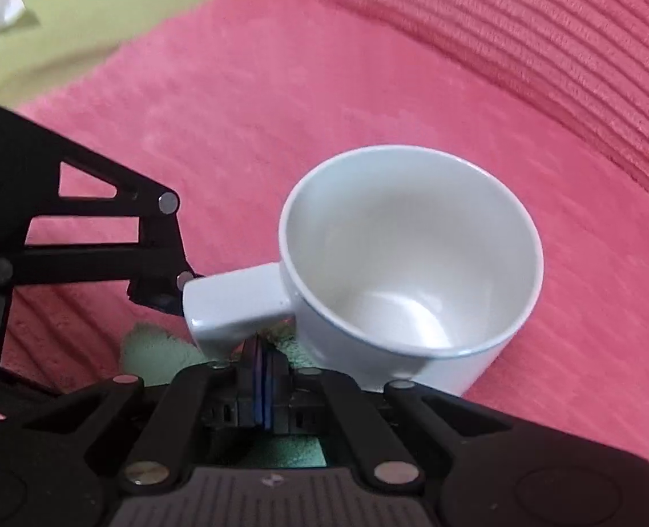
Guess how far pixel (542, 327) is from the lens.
0.271 m
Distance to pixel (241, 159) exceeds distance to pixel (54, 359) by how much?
0.093 m
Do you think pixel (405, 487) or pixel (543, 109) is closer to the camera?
Pixel (405, 487)
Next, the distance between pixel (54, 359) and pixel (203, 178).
0.158 m
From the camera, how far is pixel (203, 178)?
0.290 m
